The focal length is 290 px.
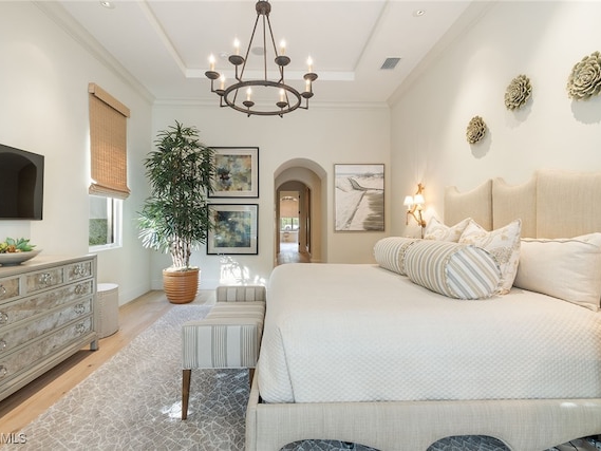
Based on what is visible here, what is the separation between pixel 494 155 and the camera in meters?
2.58

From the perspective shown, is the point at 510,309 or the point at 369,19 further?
the point at 369,19

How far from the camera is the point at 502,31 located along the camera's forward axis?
247 cm

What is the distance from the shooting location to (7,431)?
1.52 metres

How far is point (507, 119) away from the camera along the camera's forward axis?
96.1 inches

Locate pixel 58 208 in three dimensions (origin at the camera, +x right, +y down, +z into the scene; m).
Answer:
(-2.33, -0.16, 2.67)

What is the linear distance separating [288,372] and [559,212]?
1914 mm

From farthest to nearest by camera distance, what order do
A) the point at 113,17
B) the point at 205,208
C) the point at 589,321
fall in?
the point at 205,208
the point at 113,17
the point at 589,321

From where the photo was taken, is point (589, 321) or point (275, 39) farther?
point (275, 39)

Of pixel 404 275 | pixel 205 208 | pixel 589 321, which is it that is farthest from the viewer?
pixel 205 208

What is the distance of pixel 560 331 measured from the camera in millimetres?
1304

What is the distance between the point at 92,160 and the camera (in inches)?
123

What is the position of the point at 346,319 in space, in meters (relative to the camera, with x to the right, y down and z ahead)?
(0.21, 0.42, 1.29)

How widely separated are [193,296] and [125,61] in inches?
126

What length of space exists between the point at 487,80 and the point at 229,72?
10.1 ft

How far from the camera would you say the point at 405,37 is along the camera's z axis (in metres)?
3.18

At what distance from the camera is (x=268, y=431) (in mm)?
1183

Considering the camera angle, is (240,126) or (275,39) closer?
(275,39)

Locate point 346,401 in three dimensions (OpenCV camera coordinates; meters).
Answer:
(0.20, 0.76, 1.24)

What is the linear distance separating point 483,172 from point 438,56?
164 centimetres

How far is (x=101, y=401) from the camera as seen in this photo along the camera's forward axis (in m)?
1.77

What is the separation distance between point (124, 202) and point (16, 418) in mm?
2829

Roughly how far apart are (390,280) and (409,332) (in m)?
0.81
